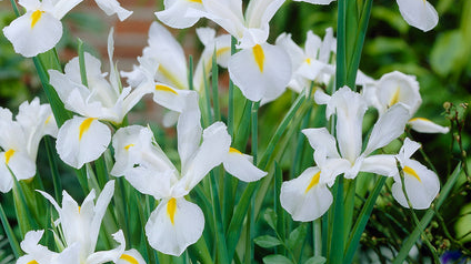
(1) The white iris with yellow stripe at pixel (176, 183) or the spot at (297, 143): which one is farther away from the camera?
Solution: I think the spot at (297, 143).
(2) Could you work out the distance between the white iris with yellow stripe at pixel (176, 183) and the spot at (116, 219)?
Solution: Best guess: 11.0 cm.
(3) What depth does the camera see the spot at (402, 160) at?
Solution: 67.0 cm, roughly.
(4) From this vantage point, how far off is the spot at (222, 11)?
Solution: That's 67.5 cm.
